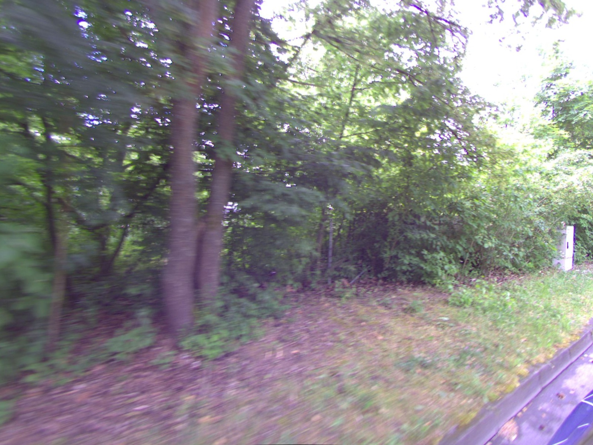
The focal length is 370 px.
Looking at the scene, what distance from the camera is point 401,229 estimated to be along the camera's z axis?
6.70 m

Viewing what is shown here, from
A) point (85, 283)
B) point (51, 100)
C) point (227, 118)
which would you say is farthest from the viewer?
point (85, 283)

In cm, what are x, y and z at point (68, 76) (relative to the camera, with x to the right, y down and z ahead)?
(-126, -78, 203)

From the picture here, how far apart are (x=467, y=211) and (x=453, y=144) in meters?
1.41

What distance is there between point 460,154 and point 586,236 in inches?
334

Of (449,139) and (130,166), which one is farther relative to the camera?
(449,139)

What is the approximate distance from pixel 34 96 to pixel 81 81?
0.66 meters

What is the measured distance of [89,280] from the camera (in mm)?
5968

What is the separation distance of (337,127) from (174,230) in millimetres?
1697

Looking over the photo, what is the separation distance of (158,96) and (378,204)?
6.00 metres

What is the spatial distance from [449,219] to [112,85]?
6402 millimetres

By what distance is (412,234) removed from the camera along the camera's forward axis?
6406mm

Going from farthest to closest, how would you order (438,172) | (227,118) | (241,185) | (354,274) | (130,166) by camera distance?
1. (354,274)
2. (438,172)
3. (241,185)
4. (227,118)
5. (130,166)

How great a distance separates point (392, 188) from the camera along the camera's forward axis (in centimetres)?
726

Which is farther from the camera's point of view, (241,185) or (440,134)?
(440,134)

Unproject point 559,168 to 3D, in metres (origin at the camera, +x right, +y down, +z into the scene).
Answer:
(6.34, -1.26, 8.85)

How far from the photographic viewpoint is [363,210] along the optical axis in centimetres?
709

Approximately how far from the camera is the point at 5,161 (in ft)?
6.33

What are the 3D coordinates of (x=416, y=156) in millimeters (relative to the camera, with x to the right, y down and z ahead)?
(2160, -1146, 6625)

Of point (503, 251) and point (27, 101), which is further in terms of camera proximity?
point (503, 251)

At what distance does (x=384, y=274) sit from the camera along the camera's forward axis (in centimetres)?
664

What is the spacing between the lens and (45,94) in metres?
2.35

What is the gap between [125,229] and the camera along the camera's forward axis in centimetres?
440
